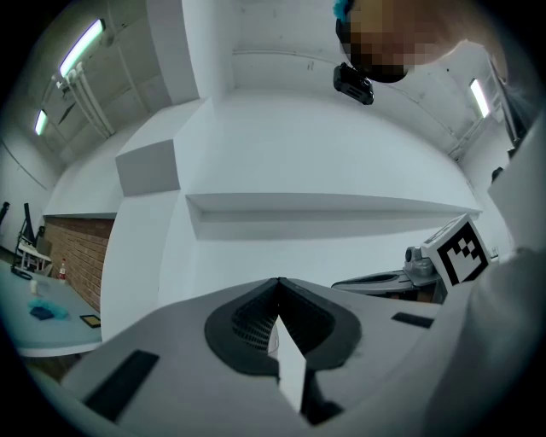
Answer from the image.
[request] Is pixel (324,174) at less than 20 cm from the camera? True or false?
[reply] false
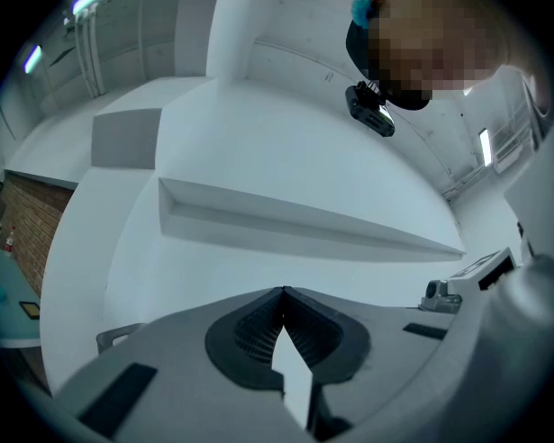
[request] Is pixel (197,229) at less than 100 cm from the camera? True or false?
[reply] true
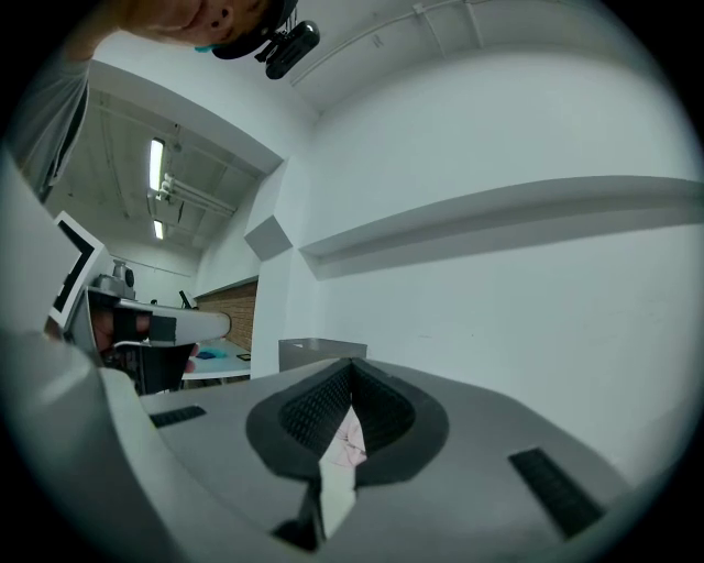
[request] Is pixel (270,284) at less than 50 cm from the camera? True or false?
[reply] false
